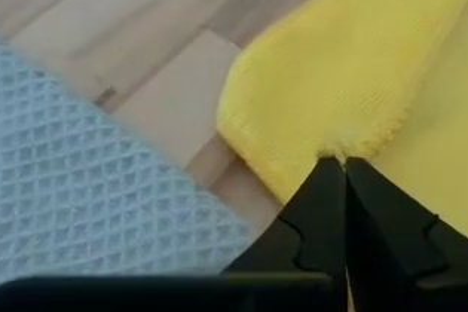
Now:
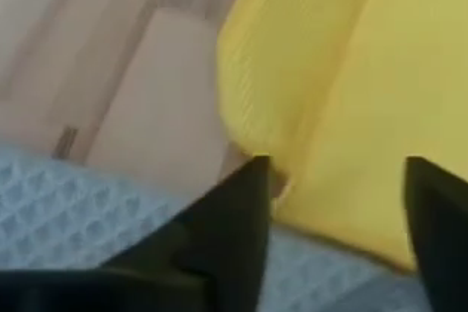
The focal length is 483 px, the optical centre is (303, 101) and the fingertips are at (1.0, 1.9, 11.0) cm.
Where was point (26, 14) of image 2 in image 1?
[118, 12]
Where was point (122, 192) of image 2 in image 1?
[122, 134]
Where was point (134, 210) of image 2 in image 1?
[124, 149]
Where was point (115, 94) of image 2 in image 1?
[151, 76]
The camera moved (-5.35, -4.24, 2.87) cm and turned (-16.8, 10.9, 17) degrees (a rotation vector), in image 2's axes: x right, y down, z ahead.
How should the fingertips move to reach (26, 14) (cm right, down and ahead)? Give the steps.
Same point in image 1: (118, 12)
Lens distortion: small
With the camera's turn undone = (118, 12) rotated by (16.8, -10.9, -17) degrees = (-66, -76)
Shift in x = -66 - 26 = -92 px
Pixels from centre = -66 - 303 = -369 px
Depth = (focal length * move right - pixels from centre * move ahead) / shift = (483 * (-5.35) - (-369) * 2.87) / (-92) = (-2584.05 - (-1059.03)) / (-92) = -1525.02 / (-92) = 16.6 cm
Right of the camera = (x - centre x) * depth / focal length = (26 - 303) * 16.6 / 483 = -9.5 cm
Down from the camera = (y - centre y) * depth / focal length = (14 - 101) * 16.6 / 483 = -3.0 cm
Offset = (right, down, depth) - fingertips = (-9.5, -3.0, 16.6) - (1.0, 1.9, 11.0) = (-10.5, -4.9, 5.6) cm
Between the fingers? no
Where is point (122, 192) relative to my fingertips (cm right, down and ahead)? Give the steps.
Same point in image 1: (122, 134)
Lens distortion: small
With the camera's turn undone = (122, 134) rotated by (16.8, -10.9, -17) degrees = (5, 61)
Shift in y = 61 - 192 = -131 px
Pixels from centre = 61 - 101 = -40 px
Depth = (focal length * move down - pixels from centre * move ahead) / shift = (483 * (-4.24) - (-40) * 2.87) / (-131) = (-2047.92 - (-114.8)) / (-131) = -1933.12 / (-131) = 14.8 cm
Right of the camera = (x - centre x) * depth / focal length = (122 - 303) * 14.8 / 483 = -5.5 cm
Down from the camera = (y - centre y) * depth / focal length = (192 - 101) * 14.8 / 483 = 2.8 cm
Offset = (right, down, depth) - fingertips = (-5.5, 2.8, 14.8) - (1.0, 1.9, 11.0) = (-6.5, 0.9, 3.8) cm
Between the fingers? no
